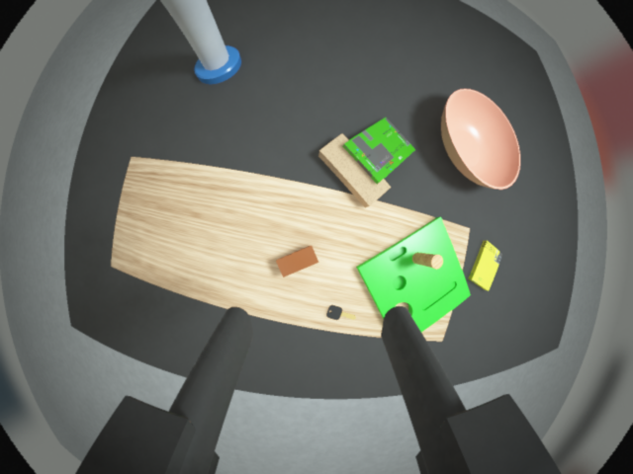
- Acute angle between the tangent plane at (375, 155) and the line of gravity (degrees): 75°
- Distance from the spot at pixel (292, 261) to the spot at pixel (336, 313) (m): 0.108 metres
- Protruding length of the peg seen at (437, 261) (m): 0.057 metres
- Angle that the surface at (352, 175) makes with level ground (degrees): 1°
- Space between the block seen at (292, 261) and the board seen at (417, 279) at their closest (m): 0.058 metres
